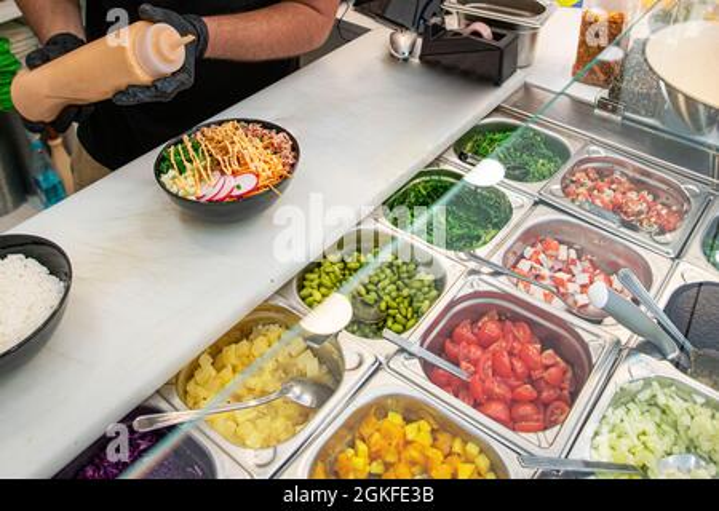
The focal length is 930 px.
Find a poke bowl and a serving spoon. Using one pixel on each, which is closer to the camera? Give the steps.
Poke bowl: at (227, 168), depth: about 100.4 cm
Serving spoon: at (288, 392), depth: about 89.0 cm
Comparison: 89.0 < 100.4
Closer: serving spoon
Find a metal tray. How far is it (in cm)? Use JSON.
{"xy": [411, 406], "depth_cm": 89.4}
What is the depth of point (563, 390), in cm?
90.9
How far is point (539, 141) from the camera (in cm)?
110.4
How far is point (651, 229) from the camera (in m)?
1.041
